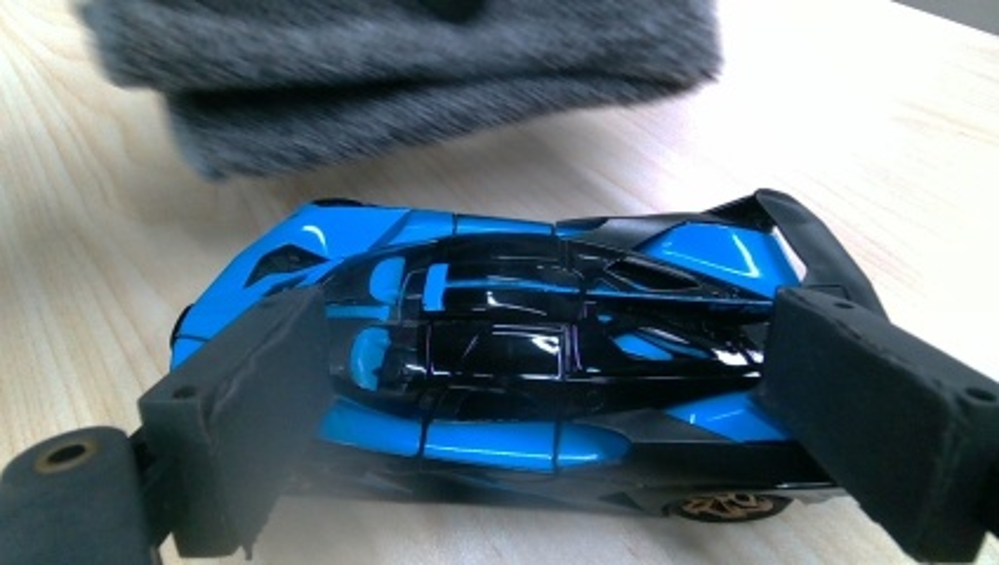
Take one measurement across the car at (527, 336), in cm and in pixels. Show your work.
True size ~ 6.0 cm
Opposite edges: (525, 222), (531, 498)
Size in pixels = sqrt((531 - 525)**2 + (498 - 222)**2) = 276 px
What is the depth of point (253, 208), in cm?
16.5
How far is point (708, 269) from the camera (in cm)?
11.3
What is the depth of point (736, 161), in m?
0.182
